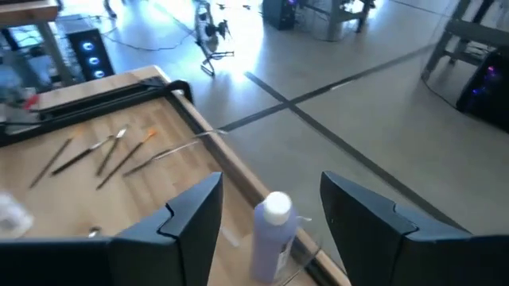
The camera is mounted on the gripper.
the white cap breadth:
2.8 centimeters
the bottle at (274, 231) distance to camera:
26.9 centimeters
range to the white cap:
26.8 centimeters
